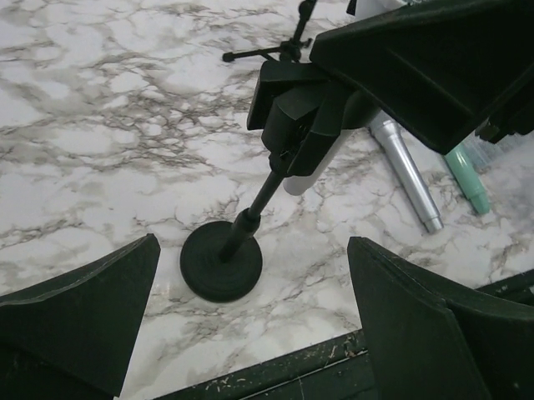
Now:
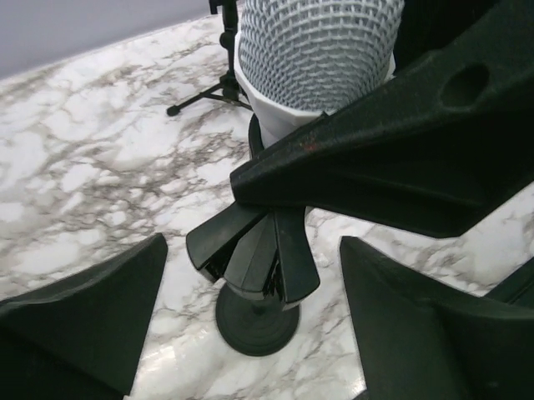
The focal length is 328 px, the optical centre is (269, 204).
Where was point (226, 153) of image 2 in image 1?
hidden
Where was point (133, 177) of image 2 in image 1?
[176, 100]
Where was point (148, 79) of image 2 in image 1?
[213, 23]
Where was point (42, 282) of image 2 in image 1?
[71, 161]
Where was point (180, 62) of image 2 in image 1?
[245, 19]
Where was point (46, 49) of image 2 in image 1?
out of view
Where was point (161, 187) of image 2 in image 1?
[199, 118]
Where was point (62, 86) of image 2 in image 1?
[134, 0]
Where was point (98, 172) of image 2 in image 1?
[146, 85]
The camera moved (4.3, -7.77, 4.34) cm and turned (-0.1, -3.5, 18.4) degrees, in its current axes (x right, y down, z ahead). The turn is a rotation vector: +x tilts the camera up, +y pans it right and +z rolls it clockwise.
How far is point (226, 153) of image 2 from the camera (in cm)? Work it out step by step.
In image 1: hidden, so can't triangulate
Estimated depth: about 52.3 cm
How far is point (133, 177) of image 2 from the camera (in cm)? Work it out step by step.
In image 1: (176, 100)
Lens distortion: small
Without the rotation = (176, 100) rotated by (0.1, 3.5, -18.4) degrees = (169, 132)
Parallax in y = 132 - 177 = -45 px
Pixels from centre = 132 - 204 = -72 px
Depth = (focal length * move down - pixels from centre * move ahead) / parallax = (328 * (-7.77) - (-72) * 4.34) / (-45) = (-2548.56 - (-312.48)) / (-45) = -2236.08 / (-45) = 49.7 cm
